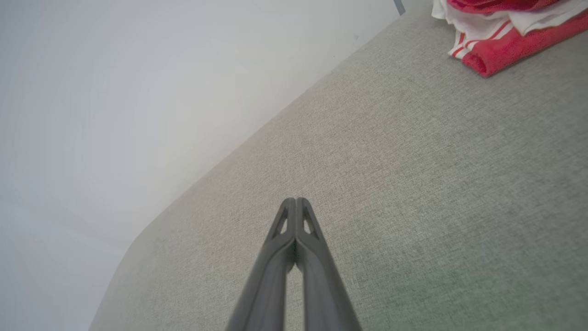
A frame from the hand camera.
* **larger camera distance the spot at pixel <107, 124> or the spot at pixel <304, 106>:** the spot at pixel <107, 124>
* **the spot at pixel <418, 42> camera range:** 24.7 cm
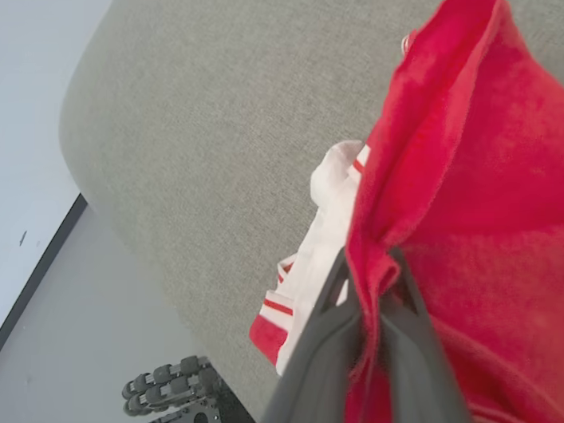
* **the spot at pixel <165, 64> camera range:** 35.5 cm
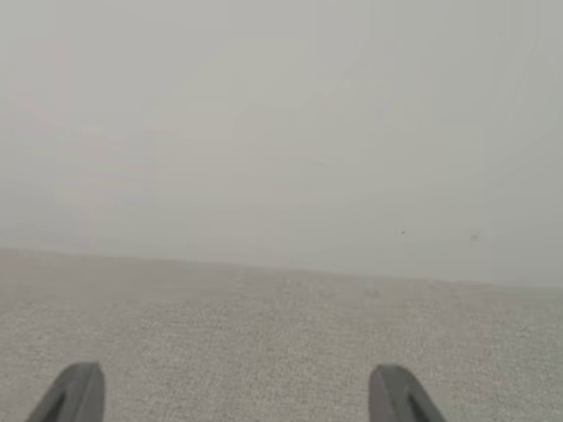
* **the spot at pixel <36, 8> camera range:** 60.8 cm
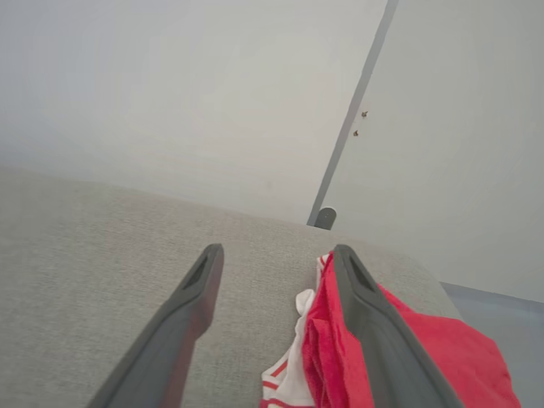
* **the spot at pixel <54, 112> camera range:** 49.0 cm
